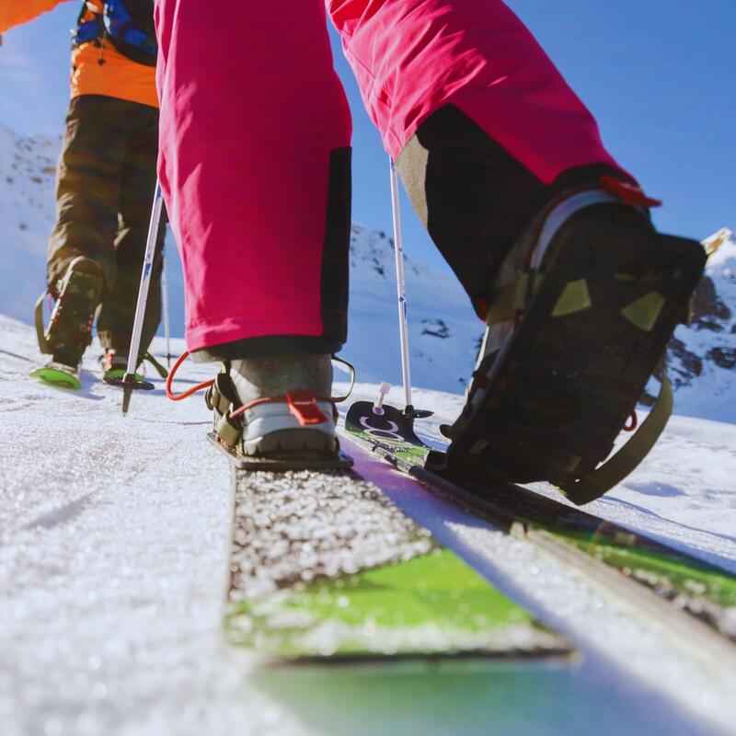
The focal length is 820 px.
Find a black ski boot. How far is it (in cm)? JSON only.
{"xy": [574, 345], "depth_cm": 60.1}
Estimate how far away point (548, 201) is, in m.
0.62
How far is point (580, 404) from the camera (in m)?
0.62
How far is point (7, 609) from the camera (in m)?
0.43
